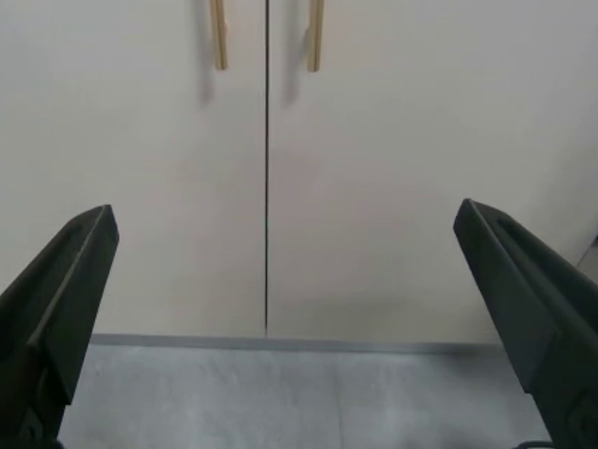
Is the point at (24, 36) less than 800 mm out from the lens? Answer yes or no.
Yes.
What's nearer the camera in this picture, the point at (277, 345) or the point at (328, 219)?
point at (328, 219)
If I'm looking through this camera, how far away is the point at (47, 127)? I need it in mm. Number only.
431
From the point at (47, 127), how far is the point at (328, 219)? I need it in mm. Number only.
295
Camera distance of the point at (252, 130)? I need it in mm. Number only.
426
